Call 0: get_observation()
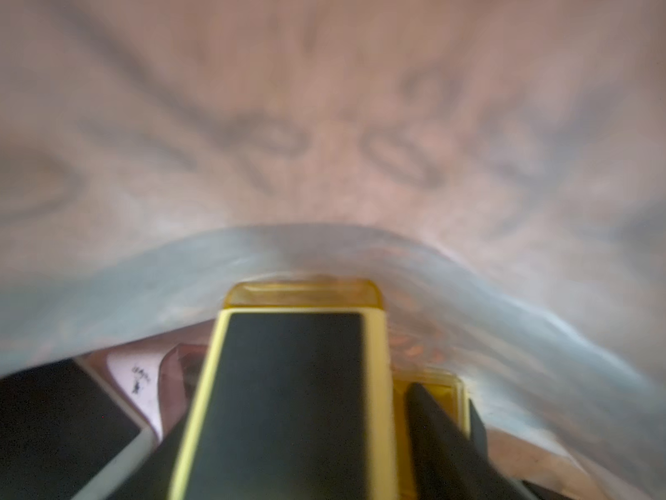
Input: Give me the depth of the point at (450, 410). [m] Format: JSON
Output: {"estimate_m": 0.129}
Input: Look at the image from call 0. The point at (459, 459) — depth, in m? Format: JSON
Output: {"estimate_m": 0.068}
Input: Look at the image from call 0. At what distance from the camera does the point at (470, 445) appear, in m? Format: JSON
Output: {"estimate_m": 0.072}
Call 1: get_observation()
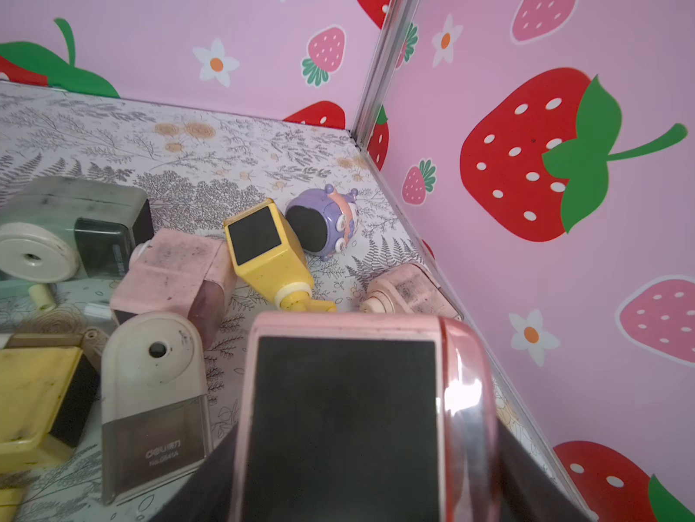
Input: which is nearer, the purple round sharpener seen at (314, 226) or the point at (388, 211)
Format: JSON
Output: {"estimate": "purple round sharpener seen at (314, 226)"}
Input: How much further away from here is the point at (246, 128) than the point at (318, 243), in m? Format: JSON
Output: {"estimate_m": 0.176}
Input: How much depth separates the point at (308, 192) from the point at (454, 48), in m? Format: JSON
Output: {"estimate_m": 0.077}
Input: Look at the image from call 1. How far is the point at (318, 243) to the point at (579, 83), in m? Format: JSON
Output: {"estimate_m": 0.299}
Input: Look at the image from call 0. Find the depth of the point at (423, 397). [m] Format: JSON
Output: {"estimate_m": 0.089}
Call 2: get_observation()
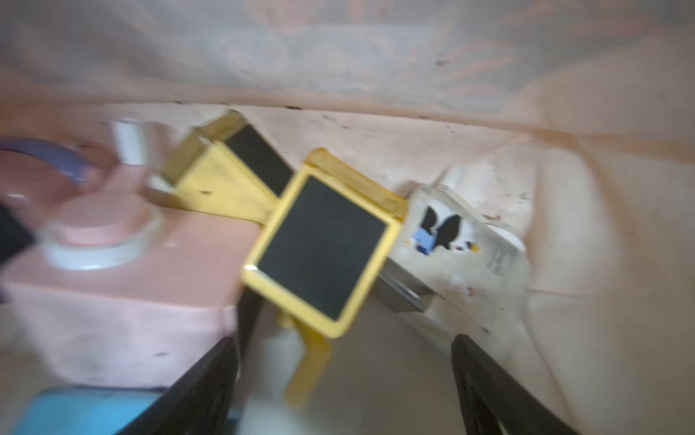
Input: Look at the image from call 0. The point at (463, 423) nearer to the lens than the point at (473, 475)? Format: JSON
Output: {"estimate": false}
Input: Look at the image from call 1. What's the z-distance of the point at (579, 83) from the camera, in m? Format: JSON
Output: {"estimate_m": 0.270}
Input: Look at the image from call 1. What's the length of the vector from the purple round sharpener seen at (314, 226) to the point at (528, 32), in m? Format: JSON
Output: {"estimate_m": 0.310}
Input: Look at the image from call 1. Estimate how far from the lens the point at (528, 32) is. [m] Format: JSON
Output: {"estimate_m": 0.309}
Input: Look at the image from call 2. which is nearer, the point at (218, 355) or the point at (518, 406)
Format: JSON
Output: {"estimate": "point at (518, 406)"}
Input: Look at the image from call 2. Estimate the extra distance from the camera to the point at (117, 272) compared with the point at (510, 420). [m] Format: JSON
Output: {"estimate_m": 0.022}
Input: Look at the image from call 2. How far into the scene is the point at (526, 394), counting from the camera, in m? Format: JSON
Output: {"estimate_m": 0.065}
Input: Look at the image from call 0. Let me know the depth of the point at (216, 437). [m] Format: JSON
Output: {"estimate_m": 0.064}
